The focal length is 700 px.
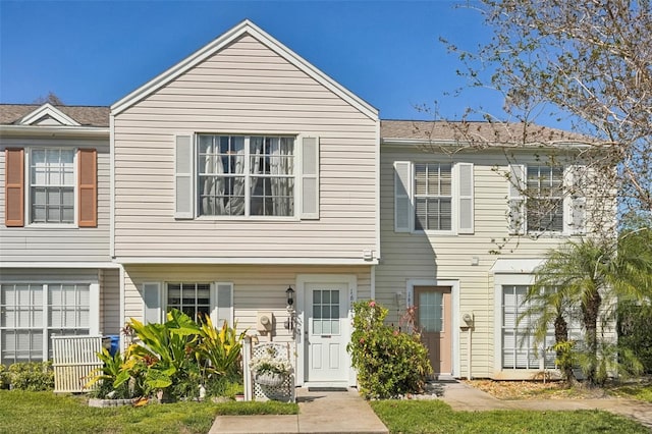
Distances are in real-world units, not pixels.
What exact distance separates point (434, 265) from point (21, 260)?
8402 millimetres

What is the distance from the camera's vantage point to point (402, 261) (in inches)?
579

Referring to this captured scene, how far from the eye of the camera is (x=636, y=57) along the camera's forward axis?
8438 millimetres

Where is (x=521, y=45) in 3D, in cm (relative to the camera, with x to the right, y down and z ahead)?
(250, -220, 895)

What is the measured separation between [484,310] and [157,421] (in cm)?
754

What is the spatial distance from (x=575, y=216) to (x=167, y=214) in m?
8.42

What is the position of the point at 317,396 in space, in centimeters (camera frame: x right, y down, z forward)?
(-16, 323, 1254)

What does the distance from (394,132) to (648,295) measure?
627 cm

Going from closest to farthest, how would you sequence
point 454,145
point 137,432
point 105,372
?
point 137,432, point 105,372, point 454,145

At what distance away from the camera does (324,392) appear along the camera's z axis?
13.0 metres

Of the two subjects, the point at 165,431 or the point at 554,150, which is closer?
the point at 165,431

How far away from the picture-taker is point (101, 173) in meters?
14.2

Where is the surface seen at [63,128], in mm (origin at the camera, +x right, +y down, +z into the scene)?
(-5176, -1739, 13758)

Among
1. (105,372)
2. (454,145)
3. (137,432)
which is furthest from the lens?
(454,145)

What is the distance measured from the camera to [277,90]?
13.1 meters

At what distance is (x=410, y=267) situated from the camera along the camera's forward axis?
48.3 feet

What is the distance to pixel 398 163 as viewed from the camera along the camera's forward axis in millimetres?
14727

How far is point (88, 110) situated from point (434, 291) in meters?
9.09

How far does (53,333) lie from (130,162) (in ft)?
12.9

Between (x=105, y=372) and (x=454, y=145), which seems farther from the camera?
(x=454, y=145)

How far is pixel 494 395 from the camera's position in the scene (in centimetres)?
1295

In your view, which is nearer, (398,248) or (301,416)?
(301,416)

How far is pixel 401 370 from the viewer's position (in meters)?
12.4
